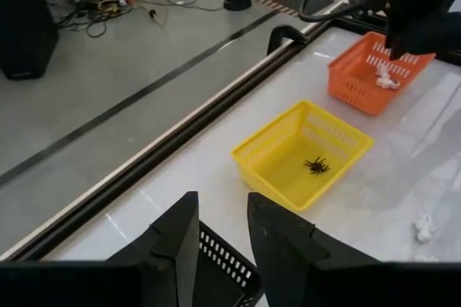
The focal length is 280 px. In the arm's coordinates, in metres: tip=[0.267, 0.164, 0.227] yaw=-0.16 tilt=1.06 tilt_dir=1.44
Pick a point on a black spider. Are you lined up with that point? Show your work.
Black spider: pixel (316, 165)
Spot straight below the gripper: below the image
Gap right in the image ≈ 0.145 m
Gap up in the image ≈ 0.188 m
Image right, in the arm's axes = (cos(yaw), sin(yaw)) = (cos(-0.16), sin(-0.16)) = (0.987, -0.159)
Image up, in the arm's axes = (-sin(yaw), cos(yaw)) = (0.159, 0.987)
Move = gap right · image right + gap up · image up = 0.145 · (0.987, -0.159) + 0.188 · (0.159, 0.987) = (0.173, 0.163) m
New position = tip + move = (0.267, 0.164) + (0.173, 0.163) = (0.440, 0.327) m
Length of the move = √(0.173² + 0.163²) = 0.238 m
Lined up (within 0.02 m)? 0.238 ≥ 0.02, so no
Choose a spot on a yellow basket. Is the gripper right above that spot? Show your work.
Yellow basket: pixel (265, 146)
Spot straight below the gripper: below the image
Gap right in the image ≈ 0.075 m
Gap up in the image ≈ 0.211 m
Image right, in the arm's axes = (cos(yaw), sin(yaw)) = (cos(-0.16), sin(-0.16)) = (0.987, -0.159)
Image up, in the arm's axes = (-sin(yaw), cos(yaw)) = (0.159, 0.987)
Move = gap right · image right + gap up · image up = 0.075 · (0.987, -0.159) + 0.211 · (0.159, 0.987) = (0.108, 0.196) m
New position = tip + move = (0.267, 0.164) + (0.108, 0.196) = (0.375, 0.360) m
Length of the move = √(0.108² + 0.196²) = 0.224 m
Lined up (within 0.02 m)? 0.224 ≥ 0.02, so no
